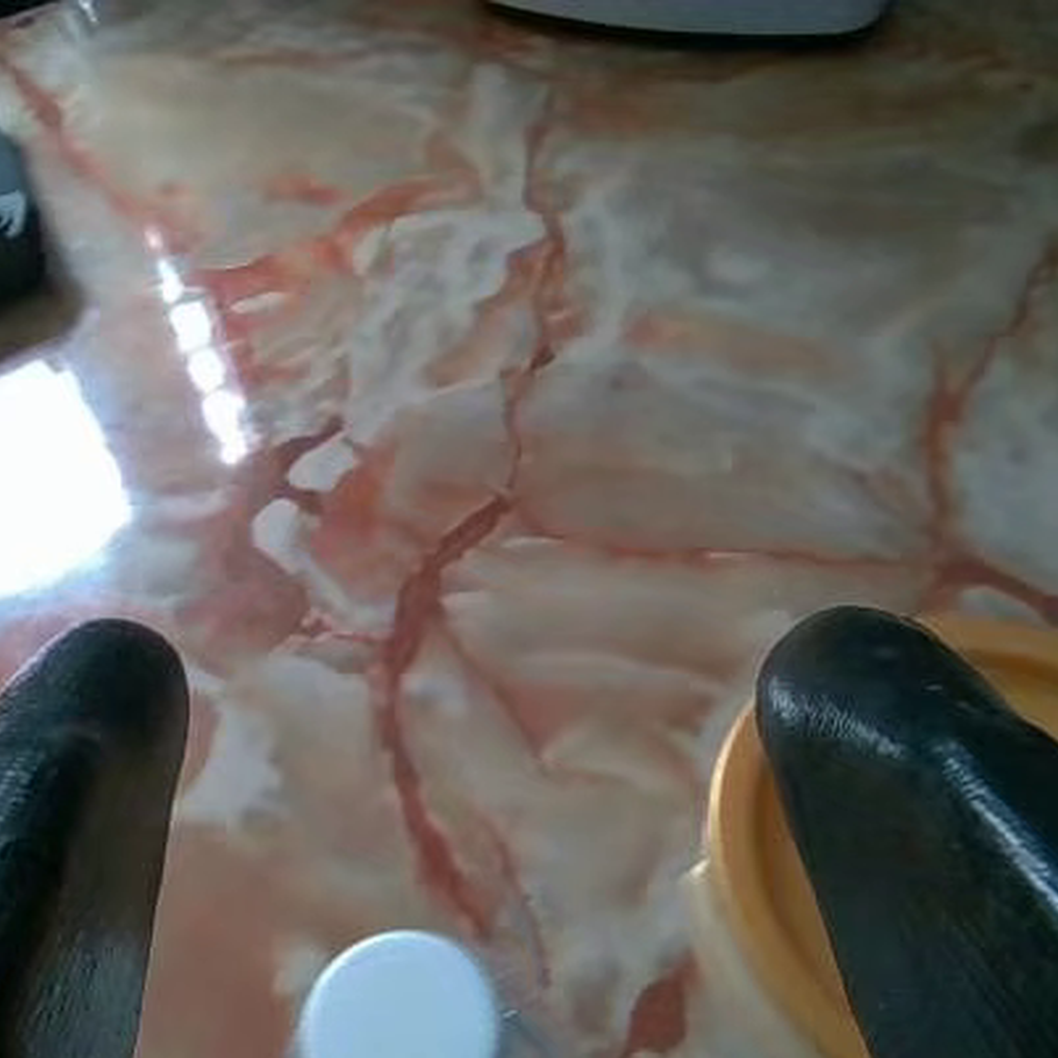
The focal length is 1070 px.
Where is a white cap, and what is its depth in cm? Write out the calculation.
Position in the image: (398, 1038)
Edges: (298, 1034), (498, 1034)
Span in pixels = 498 - 298 = 200 px
Actual span ≈ 2.9 cm
Depth = focal length × actual span / span in pixels = 1070 × 2.9 / 200 = 15.5 cm
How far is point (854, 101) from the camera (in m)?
0.540
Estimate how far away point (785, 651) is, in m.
0.107
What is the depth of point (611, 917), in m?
0.300
